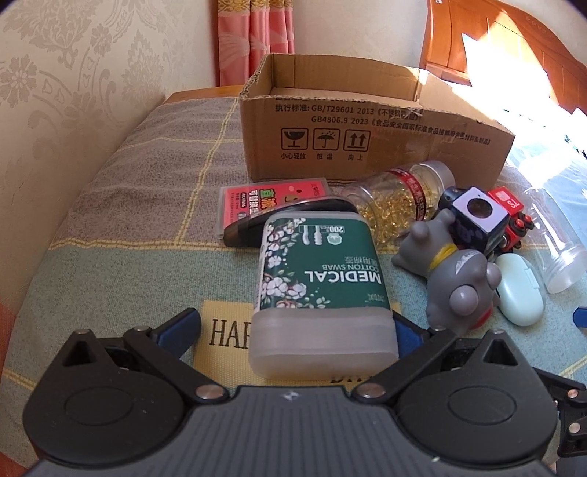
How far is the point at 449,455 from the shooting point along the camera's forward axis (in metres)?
0.034

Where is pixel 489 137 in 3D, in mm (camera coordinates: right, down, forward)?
(176, -97, 181)

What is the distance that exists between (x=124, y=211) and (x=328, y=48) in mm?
1371

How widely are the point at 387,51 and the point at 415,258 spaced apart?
1.471 metres

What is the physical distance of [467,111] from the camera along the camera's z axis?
9.67 inches

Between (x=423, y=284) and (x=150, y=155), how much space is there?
278 millimetres

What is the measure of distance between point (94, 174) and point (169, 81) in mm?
295

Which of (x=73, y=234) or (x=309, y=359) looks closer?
(x=309, y=359)

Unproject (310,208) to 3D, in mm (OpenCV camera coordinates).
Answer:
(12, -23, 159)

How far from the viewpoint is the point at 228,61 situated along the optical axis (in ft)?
2.309

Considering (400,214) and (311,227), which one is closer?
(311,227)

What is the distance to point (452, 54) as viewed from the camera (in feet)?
2.983

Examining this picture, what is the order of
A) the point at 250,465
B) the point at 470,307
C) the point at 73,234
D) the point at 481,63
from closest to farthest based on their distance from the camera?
1. the point at 250,465
2. the point at 470,307
3. the point at 73,234
4. the point at 481,63

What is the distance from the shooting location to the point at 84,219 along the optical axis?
0.645ft

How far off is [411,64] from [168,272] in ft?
5.227

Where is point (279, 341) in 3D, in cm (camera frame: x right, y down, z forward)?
(-0.5, 3.7, 10.4)

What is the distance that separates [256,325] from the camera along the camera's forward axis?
110 millimetres

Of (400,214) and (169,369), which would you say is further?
(400,214)

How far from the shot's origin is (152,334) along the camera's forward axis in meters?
0.093

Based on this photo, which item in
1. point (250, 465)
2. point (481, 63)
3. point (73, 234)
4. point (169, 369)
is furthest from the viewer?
point (481, 63)

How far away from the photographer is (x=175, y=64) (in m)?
0.435

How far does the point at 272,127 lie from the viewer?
18.7 centimetres

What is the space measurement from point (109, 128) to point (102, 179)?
0.097 meters
